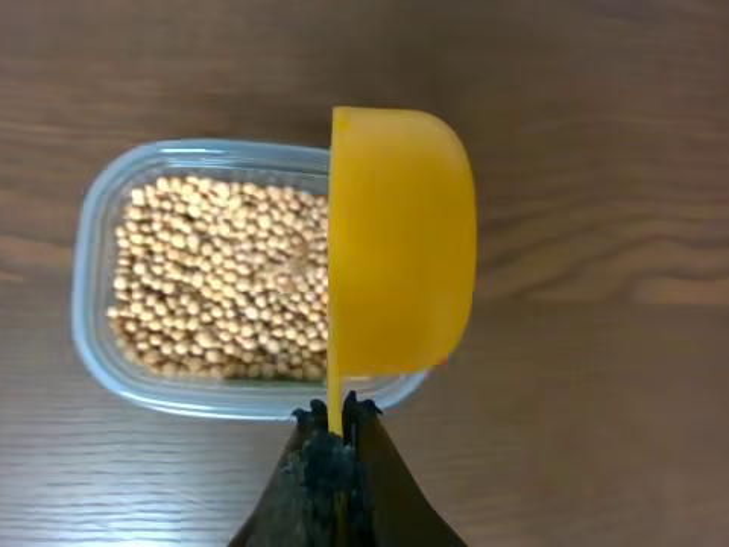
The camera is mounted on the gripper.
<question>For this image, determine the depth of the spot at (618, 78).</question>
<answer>It's 0.353 metres away.</answer>
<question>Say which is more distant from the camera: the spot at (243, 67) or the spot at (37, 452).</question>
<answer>The spot at (243, 67).</answer>
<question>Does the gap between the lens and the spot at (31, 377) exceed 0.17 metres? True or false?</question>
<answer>True</answer>
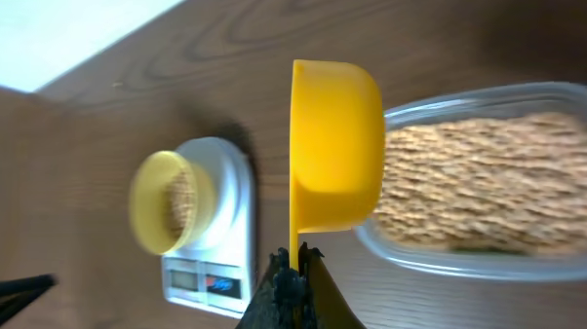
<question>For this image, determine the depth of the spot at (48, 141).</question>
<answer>It's 0.779 metres away.</answer>
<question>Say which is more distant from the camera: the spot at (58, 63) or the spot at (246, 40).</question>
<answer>The spot at (58, 63).</answer>
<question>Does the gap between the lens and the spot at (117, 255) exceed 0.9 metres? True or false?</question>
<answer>False</answer>
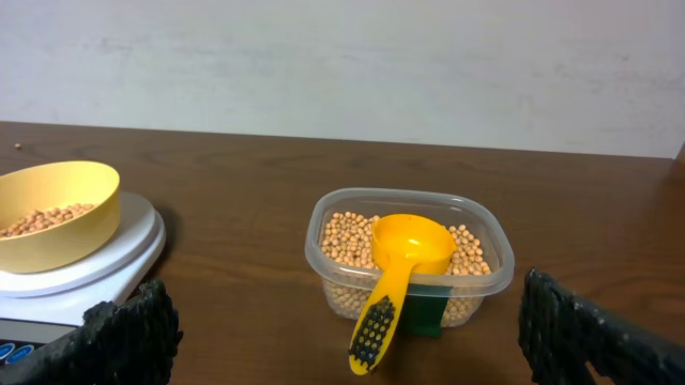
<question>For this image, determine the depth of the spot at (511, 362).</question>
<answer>It's 0.265 metres away.</answer>
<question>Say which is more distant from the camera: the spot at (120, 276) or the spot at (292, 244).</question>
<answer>The spot at (292, 244).</answer>
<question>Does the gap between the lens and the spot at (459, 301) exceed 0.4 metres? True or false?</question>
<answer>False</answer>
